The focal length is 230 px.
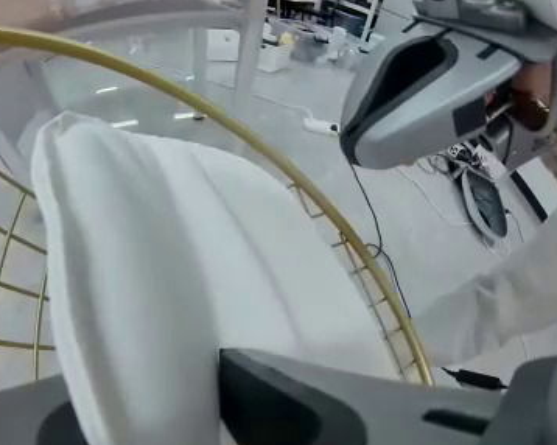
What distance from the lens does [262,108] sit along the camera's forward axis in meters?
1.318

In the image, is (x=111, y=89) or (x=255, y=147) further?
(x=111, y=89)

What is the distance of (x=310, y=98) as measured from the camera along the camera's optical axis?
5.022 feet

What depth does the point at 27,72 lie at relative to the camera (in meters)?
0.483

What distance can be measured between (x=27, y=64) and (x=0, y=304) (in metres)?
0.934

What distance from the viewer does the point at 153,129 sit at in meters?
0.997

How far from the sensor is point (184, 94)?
0.624ft

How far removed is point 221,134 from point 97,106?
79.6 centimetres

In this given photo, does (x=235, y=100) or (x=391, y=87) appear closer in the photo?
(x=391, y=87)

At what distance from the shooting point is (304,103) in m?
1.464

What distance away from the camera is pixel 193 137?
102.6 cm

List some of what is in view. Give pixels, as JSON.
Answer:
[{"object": "white fabric", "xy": [170, 296]}]

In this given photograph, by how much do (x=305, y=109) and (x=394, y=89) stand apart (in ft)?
4.597

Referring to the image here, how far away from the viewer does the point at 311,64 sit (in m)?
2.011

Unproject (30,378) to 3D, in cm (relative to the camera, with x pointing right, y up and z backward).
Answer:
(-67.2, -46.5, -33.8)

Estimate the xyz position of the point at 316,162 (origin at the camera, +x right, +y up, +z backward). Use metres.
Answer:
(0.182, 0.276, -1.126)

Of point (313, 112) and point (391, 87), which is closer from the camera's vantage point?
point (391, 87)

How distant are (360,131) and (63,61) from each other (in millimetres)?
2692
